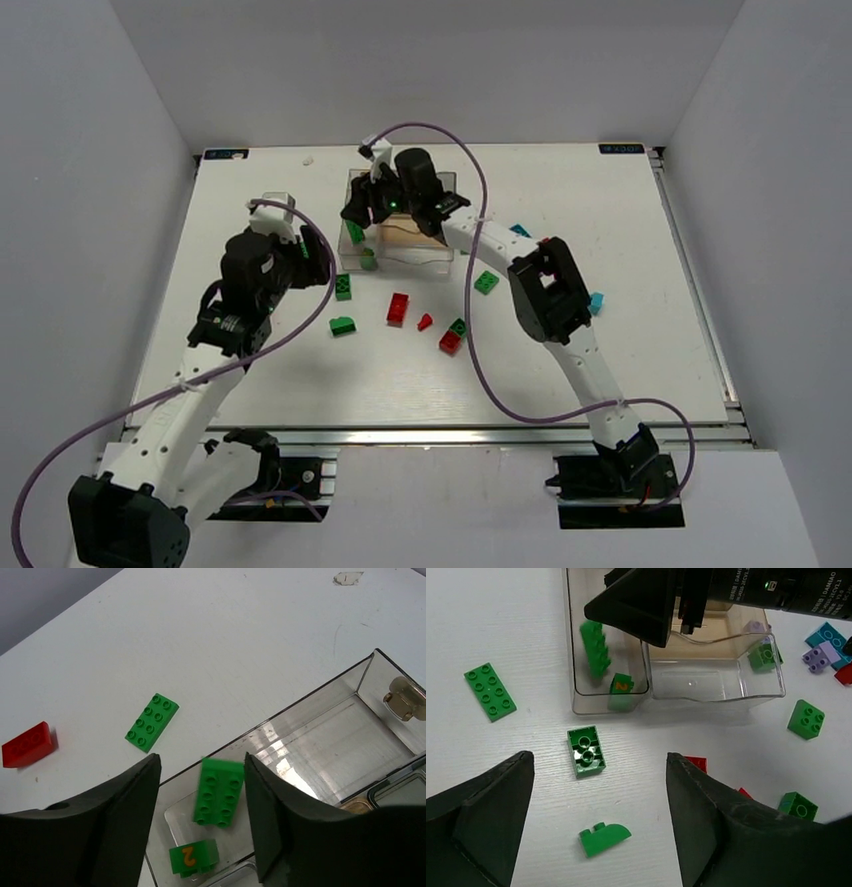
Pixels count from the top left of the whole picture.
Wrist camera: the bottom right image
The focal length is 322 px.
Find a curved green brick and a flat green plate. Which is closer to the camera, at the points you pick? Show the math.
Curved green brick: pixel (604, 838), depth ~ 31.0 cm
Flat green plate: pixel (490, 691), depth ~ 35.9 cm
Comparison: 31.0 < 35.9
Answer: curved green brick
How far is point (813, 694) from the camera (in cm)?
44.7
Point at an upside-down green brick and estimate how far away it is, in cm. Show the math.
Position in the image: (586, 751)
Opposite edges: (581, 727), (591, 774)
Size in pixels = sqrt((591 - 581)**2 + (774 - 727)**2) = 48 px
True size ~ 5.2 cm
Distance = focal length * true size / size in pixels = 322 * 5.2 / 48 = 34.9 cm
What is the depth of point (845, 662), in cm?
44.7
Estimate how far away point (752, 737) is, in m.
0.408
